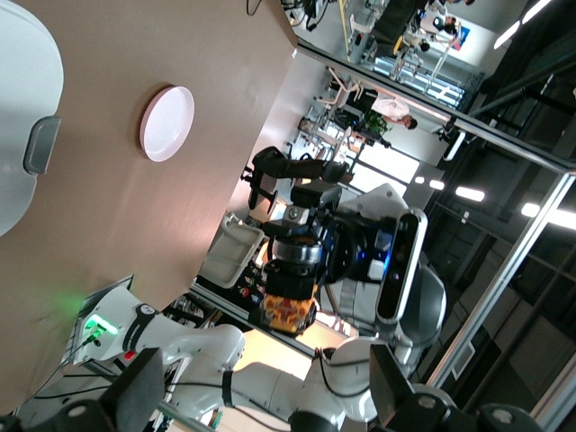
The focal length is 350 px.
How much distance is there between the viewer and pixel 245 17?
0.955 m

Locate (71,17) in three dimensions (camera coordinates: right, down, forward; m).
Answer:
(-0.315, -0.290, 0.496)

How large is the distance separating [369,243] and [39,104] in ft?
1.292

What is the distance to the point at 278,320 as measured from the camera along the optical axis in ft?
0.971

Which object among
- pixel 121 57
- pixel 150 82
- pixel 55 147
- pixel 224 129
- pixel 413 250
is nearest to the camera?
pixel 413 250

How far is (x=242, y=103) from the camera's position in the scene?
1.216 metres

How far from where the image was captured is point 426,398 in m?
0.103

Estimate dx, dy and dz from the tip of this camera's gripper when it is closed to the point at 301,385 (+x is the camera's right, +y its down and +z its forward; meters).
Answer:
(0.031, 0.277, 0.546)

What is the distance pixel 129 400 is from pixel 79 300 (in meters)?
0.882

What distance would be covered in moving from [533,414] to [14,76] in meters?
1.221

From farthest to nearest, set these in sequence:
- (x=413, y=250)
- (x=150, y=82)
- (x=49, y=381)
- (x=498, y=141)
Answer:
1. (x=498, y=141)
2. (x=49, y=381)
3. (x=150, y=82)
4. (x=413, y=250)

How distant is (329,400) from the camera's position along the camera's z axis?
2.018ft

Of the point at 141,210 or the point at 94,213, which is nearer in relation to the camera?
the point at 94,213

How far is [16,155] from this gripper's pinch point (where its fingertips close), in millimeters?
400

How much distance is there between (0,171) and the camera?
1.254 ft

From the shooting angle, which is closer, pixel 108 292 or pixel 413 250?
pixel 413 250

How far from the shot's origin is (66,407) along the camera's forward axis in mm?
105

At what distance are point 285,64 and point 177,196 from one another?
751 mm

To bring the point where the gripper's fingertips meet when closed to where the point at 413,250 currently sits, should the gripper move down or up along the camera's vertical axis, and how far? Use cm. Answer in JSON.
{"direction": "up", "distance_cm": 3.7}

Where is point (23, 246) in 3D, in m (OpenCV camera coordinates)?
(-0.473, 0.047, 0.613)

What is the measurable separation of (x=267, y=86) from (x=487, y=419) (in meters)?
1.405

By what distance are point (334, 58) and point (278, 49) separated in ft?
0.805

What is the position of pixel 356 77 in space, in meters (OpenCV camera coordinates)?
(0.269, -0.579, 1.415)

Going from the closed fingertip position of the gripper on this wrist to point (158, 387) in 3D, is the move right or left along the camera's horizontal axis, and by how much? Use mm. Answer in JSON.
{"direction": "left", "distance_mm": 45}

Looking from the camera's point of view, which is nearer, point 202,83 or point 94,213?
point 94,213

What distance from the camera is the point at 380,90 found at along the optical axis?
1413 millimetres

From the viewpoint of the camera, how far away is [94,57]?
0.562 meters
